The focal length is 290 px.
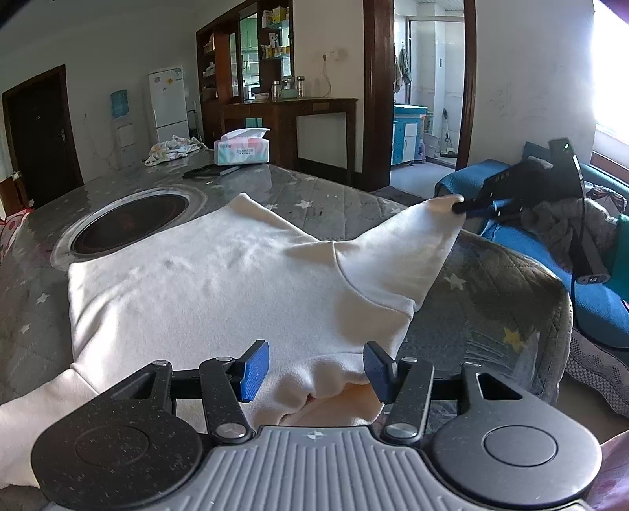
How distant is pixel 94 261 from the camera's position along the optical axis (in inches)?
11.69

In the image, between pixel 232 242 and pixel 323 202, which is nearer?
pixel 232 242

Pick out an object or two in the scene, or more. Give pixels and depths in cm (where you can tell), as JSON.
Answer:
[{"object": "crumpled cloth", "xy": [171, 147], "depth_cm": 83.0}, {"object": "grey star-patterned table", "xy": [491, 315], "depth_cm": 22.5}, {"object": "blue sofa", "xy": [602, 291]}, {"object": "tissue box", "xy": [242, 147], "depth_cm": 58.7}]

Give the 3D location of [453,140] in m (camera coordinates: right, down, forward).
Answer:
(1.873, -1.862, 3.369)

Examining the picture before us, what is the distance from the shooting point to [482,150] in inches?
55.40

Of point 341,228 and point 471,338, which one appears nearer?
point 471,338

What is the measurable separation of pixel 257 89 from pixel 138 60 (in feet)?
6.054

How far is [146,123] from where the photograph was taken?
10.339ft

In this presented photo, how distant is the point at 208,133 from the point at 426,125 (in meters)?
3.059

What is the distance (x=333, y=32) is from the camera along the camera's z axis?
171.1 cm

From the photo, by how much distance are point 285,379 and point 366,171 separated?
227.0 centimetres

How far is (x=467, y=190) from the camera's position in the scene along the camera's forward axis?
91.2cm

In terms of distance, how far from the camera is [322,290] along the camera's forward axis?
0.251 metres

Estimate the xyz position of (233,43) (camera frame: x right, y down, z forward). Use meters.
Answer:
(-1.145, -3.196, 2.930)

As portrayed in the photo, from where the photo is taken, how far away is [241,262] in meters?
0.293

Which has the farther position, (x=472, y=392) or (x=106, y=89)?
(x=106, y=89)

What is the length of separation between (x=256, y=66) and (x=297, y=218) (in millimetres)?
4102

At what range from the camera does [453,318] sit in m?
0.225
